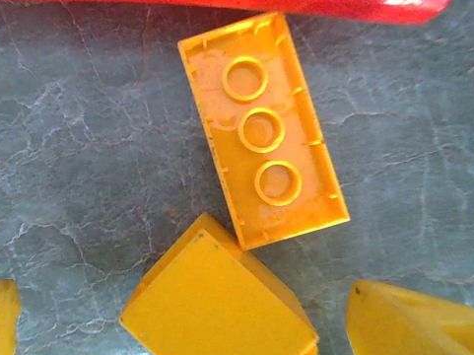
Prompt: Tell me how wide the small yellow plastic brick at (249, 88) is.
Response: 0.031m.

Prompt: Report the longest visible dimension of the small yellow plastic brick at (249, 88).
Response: 0.064m.

